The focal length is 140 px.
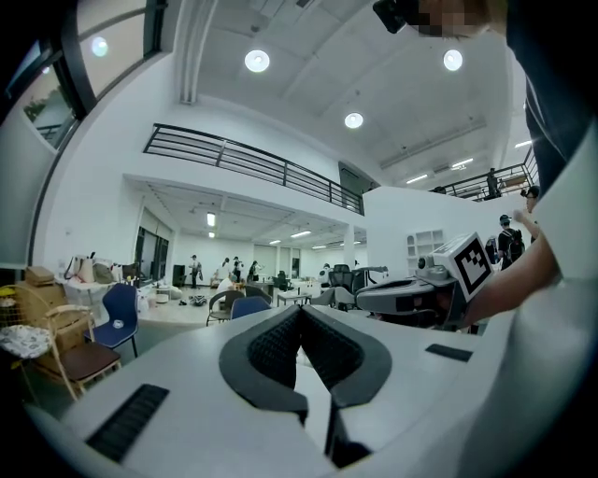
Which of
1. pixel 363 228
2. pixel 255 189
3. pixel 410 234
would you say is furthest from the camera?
pixel 363 228

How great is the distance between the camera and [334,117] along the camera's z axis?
5.04 metres

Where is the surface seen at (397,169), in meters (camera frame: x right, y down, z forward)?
(6.734, -4.788, 8.073)

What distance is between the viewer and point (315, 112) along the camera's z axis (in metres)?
4.87

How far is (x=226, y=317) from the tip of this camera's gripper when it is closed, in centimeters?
248.0

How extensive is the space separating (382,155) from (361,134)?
2289 millimetres

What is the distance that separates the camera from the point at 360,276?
377.9 centimetres

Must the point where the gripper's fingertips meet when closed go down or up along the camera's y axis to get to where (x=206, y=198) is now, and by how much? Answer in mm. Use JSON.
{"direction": "up", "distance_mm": 1220}

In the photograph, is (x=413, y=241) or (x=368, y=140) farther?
(x=368, y=140)

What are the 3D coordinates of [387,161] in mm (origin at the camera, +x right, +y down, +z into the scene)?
(5644, -4976, 7661)

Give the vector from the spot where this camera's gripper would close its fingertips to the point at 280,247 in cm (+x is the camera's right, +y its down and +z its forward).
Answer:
(-116.1, 51.6, 800.1)

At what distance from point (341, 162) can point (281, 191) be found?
4698mm

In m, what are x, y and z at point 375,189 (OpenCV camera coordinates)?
(3.216, -2.085, 5.486)

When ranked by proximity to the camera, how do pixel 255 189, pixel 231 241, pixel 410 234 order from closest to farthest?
pixel 255 189 < pixel 410 234 < pixel 231 241

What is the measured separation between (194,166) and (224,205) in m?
1.46

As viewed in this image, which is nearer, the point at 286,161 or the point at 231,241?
the point at 286,161

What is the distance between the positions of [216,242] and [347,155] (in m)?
8.63

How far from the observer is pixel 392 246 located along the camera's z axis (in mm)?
4483

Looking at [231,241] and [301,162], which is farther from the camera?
[231,241]

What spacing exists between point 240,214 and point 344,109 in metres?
6.14

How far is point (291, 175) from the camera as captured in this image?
4.24 m

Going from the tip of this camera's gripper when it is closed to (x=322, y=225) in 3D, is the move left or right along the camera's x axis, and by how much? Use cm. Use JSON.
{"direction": "right", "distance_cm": 97.0}

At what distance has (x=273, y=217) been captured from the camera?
16.781 ft

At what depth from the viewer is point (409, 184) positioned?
28.896ft

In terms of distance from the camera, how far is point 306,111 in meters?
4.75

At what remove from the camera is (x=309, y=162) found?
492.4 centimetres

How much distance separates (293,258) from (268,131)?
6504 mm
